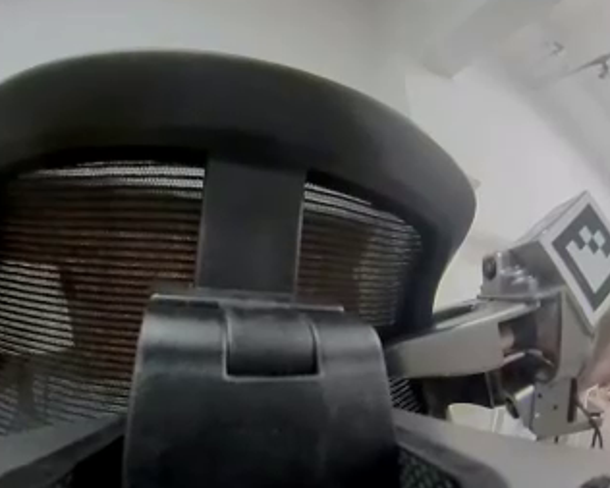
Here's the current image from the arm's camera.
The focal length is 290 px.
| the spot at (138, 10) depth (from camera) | 82 cm. |
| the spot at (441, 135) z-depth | 107 cm. |
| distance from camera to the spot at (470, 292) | 136 cm. |
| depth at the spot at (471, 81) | 160 cm. |
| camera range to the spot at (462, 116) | 118 cm. |
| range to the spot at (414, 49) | 115 cm. |
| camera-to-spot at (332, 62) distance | 117 cm. |
